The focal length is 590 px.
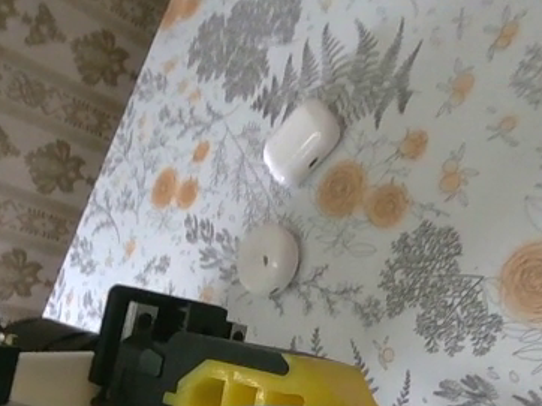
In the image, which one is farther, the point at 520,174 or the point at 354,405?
the point at 520,174

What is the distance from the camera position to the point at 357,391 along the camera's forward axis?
0.531 ft

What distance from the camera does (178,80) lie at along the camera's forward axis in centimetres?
59.3

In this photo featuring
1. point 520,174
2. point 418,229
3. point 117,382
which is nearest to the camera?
point 117,382

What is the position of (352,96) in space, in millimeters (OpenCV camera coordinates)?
(56, -72, 408)

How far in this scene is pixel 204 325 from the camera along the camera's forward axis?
0.20 m

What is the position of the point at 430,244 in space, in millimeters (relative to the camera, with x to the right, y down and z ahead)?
(89, 24, 326)

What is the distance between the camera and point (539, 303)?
0.895 feet

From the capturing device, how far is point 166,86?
23.93 inches

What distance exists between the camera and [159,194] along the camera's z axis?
0.55 meters

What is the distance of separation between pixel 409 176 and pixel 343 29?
14.3cm

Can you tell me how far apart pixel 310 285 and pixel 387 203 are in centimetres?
7.4

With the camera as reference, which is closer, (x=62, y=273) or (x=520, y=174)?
(x=520, y=174)

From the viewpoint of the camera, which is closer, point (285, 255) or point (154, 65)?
point (285, 255)

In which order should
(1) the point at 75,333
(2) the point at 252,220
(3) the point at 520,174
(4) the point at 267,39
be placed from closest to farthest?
(1) the point at 75,333
(3) the point at 520,174
(2) the point at 252,220
(4) the point at 267,39

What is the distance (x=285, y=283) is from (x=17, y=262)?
0.45 meters

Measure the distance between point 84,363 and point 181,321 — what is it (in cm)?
3.5

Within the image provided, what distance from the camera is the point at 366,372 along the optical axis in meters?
0.33

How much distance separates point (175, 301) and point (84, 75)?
569 millimetres

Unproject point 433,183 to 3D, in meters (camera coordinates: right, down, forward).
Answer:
(0.093, -0.011, 0.338)

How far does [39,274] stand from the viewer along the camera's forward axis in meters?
0.73

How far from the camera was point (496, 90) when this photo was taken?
32.9 centimetres

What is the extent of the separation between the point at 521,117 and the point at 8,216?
58.7 centimetres
